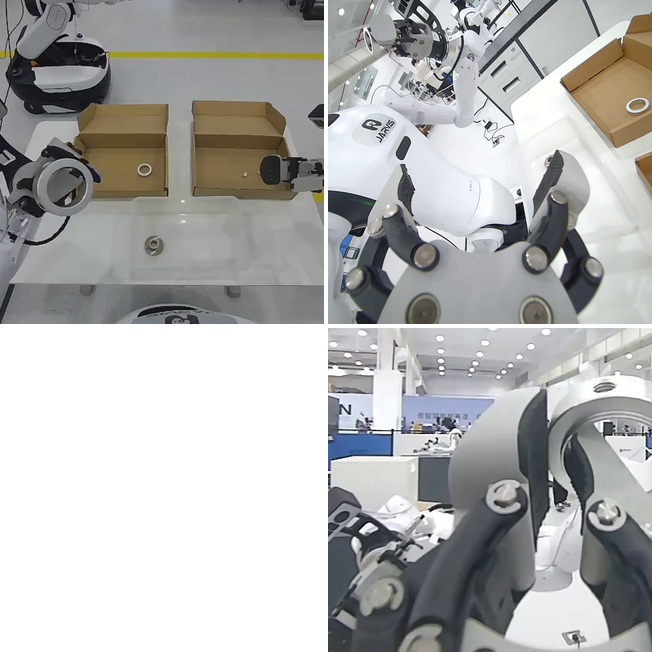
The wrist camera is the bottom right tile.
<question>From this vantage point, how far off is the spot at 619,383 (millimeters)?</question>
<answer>110</answer>
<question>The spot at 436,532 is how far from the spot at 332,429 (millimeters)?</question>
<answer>6812</answer>
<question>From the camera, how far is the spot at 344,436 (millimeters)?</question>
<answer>6876</answer>
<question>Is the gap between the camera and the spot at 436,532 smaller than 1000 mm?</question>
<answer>Yes</answer>
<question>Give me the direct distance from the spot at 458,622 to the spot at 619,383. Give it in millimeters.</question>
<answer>86</answer>
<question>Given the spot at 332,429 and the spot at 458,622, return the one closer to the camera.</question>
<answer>spot at 458,622</answer>
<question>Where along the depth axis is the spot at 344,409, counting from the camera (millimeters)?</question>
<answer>7381</answer>
